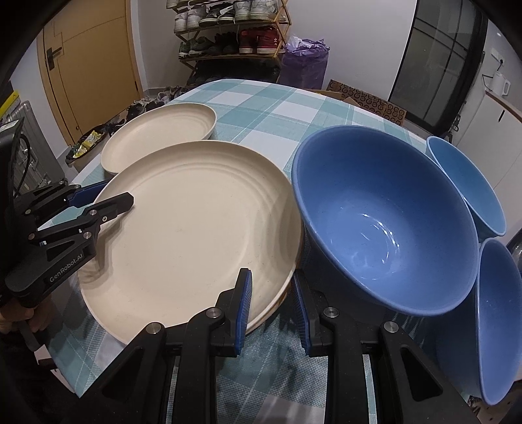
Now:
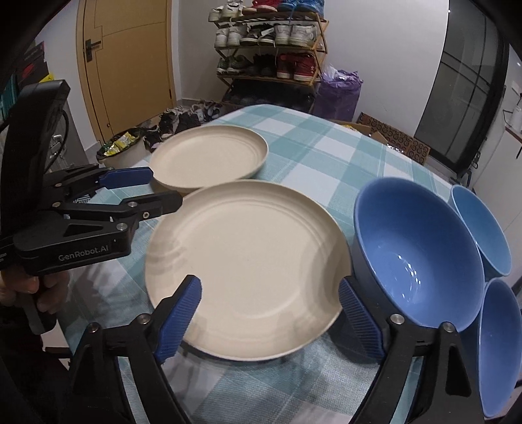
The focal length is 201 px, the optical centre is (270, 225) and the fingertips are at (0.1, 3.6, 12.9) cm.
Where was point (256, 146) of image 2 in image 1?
[206, 119]
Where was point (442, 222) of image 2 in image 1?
[417, 172]
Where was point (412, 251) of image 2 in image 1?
[385, 210]
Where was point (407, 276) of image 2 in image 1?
[382, 238]
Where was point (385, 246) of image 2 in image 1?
[351, 206]
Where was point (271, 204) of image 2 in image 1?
[213, 164]
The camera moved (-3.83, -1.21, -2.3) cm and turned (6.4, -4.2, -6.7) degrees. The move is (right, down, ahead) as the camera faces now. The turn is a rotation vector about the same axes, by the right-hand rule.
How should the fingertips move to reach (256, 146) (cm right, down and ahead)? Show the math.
Match in image 1: (206, 119)
Lens distortion: too large to triangulate
Depth by eye ≈ 32.9 cm
Right of the camera ≈ -2.4 cm
Down from the camera ≈ -13.8 cm
Offset = (right, down, depth) - fingertips = (-2.4, -13.8, 32.9) - (0.1, 3.6, 12.9) = (-2.5, -17.4, 20.0) cm
If I closed now, would that point be between the fingertips? no
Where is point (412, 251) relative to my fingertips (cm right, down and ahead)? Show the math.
Match in image 1: (385, 210)
Lens distortion: too large to triangulate
Depth by eye ≈ 20.0 cm
Right of the camera ≈ 17.4 cm
Down from the camera ≈ 3.2 cm
Offset = (right, down, depth) - fingertips = (17.4, 3.2, 20.0) - (0.1, 3.6, 12.9) = (17.3, -0.4, 7.1) cm
If I closed now, would that point be between the fingertips? no
